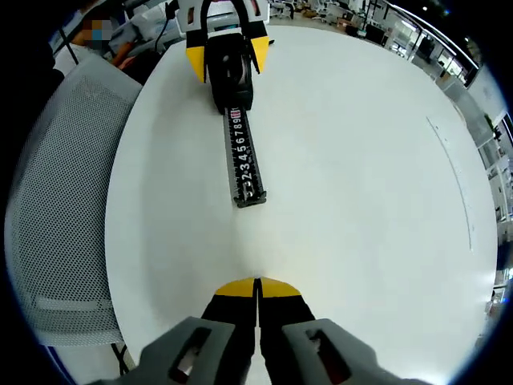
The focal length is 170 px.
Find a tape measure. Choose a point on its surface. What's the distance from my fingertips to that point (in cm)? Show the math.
Where the fingertips would meet: pixel (264, 276), depth: about 12.5 cm
Tape measure: pixel (246, 188), depth: about 13.9 cm
Ahead = object depth - fingertip depth = 13.9 - 12.5 = 1.4 cm
Right of the fingertips: about -1.4 cm
Down from the fingertips: about -7.0 cm
Distance = sqrt(ahead^2 + right^2 + down^2) = sqrt(1.4^2 + (-1.4)^2 + (-7.0)^2) = 7.3 cm
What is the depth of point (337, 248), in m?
0.132
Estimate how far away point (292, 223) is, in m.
0.140
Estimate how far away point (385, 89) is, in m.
0.212
